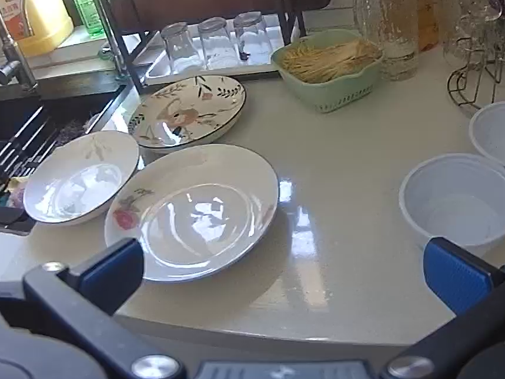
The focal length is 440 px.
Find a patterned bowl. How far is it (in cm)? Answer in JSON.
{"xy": [197, 109], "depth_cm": 66.7}
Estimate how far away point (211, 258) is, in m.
0.43
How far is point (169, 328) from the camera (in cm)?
38.5
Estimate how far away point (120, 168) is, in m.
0.58
